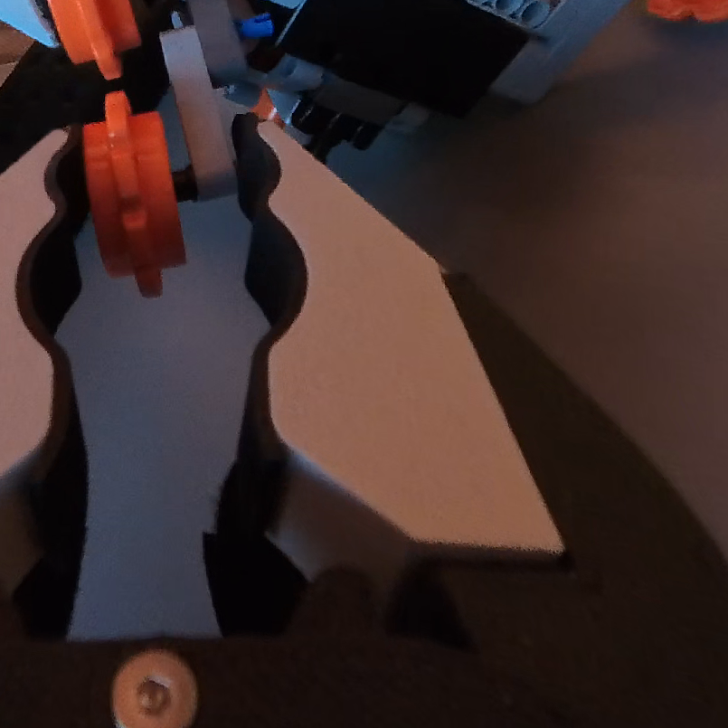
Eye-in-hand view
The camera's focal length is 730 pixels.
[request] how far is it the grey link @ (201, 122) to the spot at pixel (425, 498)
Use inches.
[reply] Between the grey link @ (201, 122) and the spot at pixel (425, 498), the distance is 3.4 inches.
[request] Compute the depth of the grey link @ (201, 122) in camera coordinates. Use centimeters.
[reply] In this image, the depth of the grey link @ (201, 122) is roughly 13.1 centimeters.
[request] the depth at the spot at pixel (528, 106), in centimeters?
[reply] The spot at pixel (528, 106) lies at roughly 18.8 centimeters from the camera.
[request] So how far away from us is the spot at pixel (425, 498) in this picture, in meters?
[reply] The distance from the camera to the spot at pixel (425, 498) is 0.076 meters.
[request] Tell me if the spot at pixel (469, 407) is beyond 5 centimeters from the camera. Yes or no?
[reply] Yes.
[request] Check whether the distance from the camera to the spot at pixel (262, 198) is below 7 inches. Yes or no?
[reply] Yes.
